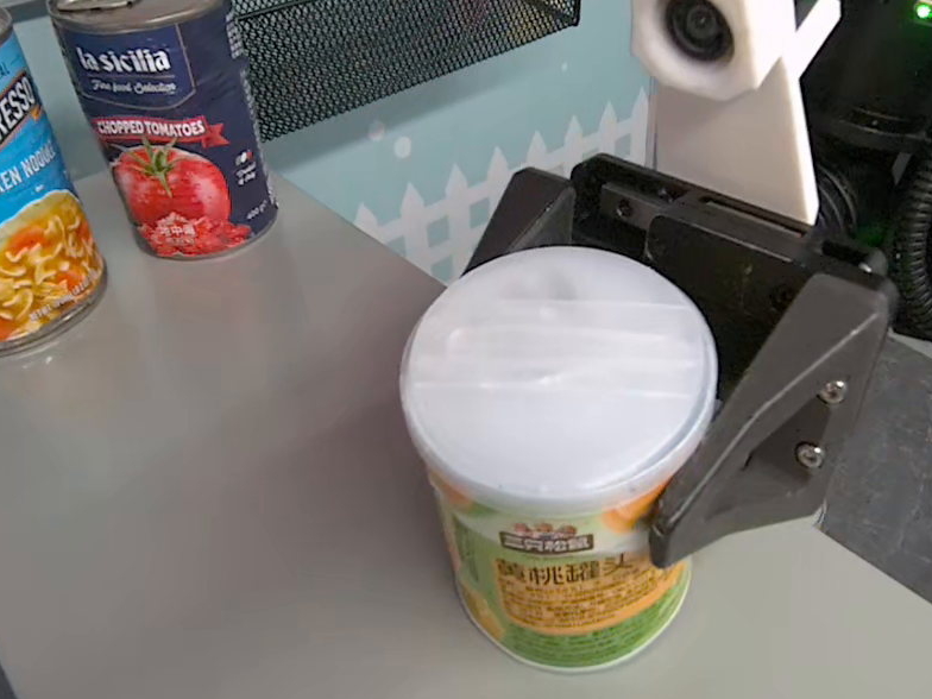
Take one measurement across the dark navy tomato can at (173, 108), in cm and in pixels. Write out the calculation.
Physical span ≈ 6.8 cm
Edges: (94, 130), (248, 89)
Span in pixels = √((248 − 94)² + (130 − 89)²) = 159 px
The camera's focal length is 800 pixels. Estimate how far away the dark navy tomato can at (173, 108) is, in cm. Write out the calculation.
Distance from the camera = focal length × physical span ÷ span in pixels = 800 × 6.8 ÷ 159 = 34.2 cm
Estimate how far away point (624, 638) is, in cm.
22.0
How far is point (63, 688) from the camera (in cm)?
22.8
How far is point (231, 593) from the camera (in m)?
0.251
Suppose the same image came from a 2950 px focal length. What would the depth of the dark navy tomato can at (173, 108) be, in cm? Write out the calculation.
Distance from the camera = focal length × physical span ÷ span in pixels = 2950 × 6.8 ÷ 159 = 126.2 cm
